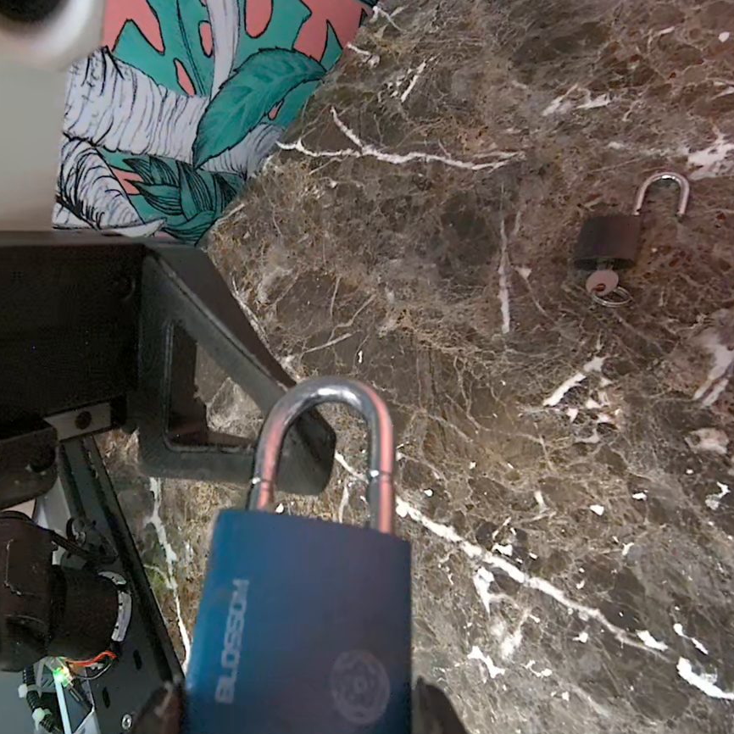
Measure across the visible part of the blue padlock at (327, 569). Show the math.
Real size: about 3.5 cm
Edge pixels: (209, 566), (409, 572)
Size in the image = sqrt((409 - 209)^2 + (572 - 566)^2) = 200 px
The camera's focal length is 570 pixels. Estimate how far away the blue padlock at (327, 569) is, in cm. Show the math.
Depth = focal length * real size / size in the image = 570 * 3.5 / 200 = 10.0 cm
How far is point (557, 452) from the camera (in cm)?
31.8
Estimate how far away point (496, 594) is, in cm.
31.0
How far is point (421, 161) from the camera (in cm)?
46.9
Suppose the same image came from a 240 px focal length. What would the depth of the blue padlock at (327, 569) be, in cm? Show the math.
Depth = focal length * real size / size in the image = 240 * 3.5 / 200 = 4.2 cm
